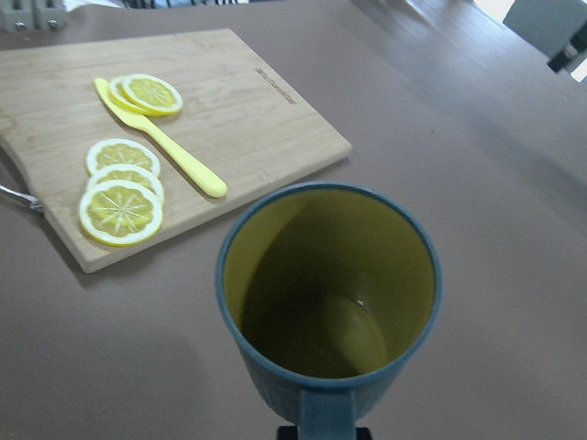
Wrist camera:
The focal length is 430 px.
- Need depth of pixel (x=526, y=68) from the camera. Tell me briefly.
- The camera is 1040 millimetres from pixel (x=526, y=68).
- Need depth of pixel (x=281, y=22) from the camera. Tell me briefly.
- The camera is 680 millimetres from pixel (x=281, y=22).
- Need depth of pixel (x=359, y=183) from the camera. Tell me briefly.
- The camera is 499 millimetres from pixel (x=359, y=183).
- Need depth of pixel (x=354, y=411) from the camera. Tell me briefly.
- The camera is 125 millimetres from pixel (x=354, y=411).
